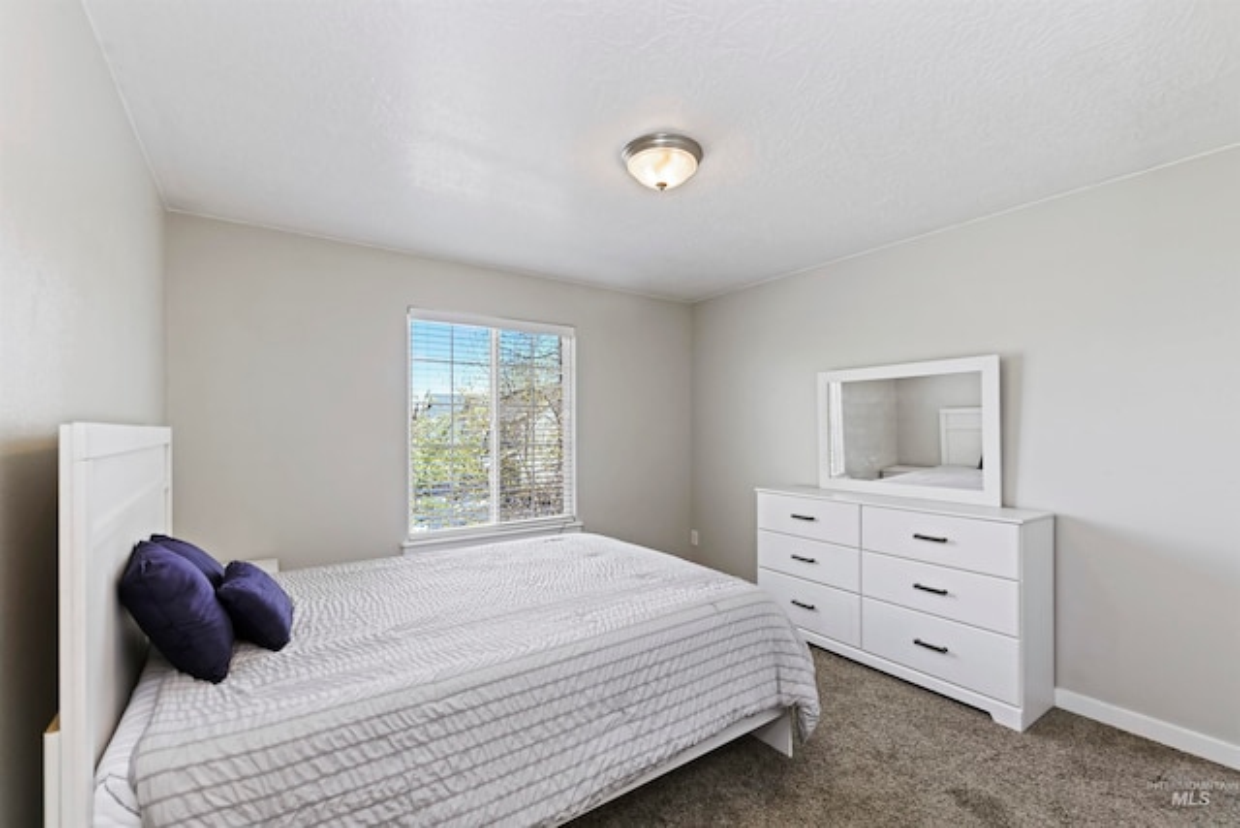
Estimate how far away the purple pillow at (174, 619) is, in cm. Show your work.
Endpoints: (132, 549), (227, 673)
Real size ≈ 40.5 cm
Size in pixels = √((227 − 132)² + (673 − 549)²) = 156 px
Focal length ≈ 540 px
Depth = focal length × real size / size in pixels = 540 × 40.5 / 156 = 140.2 cm
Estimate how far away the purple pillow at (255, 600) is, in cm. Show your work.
Endpoints: (255, 563), (255, 646)
Real size ≈ 24.9 cm
Size in pixels = 646 − 563 = 83 px
Depth = focal length × real size / size in pixels = 540 × 24.9 / 83 = 162.0 cm
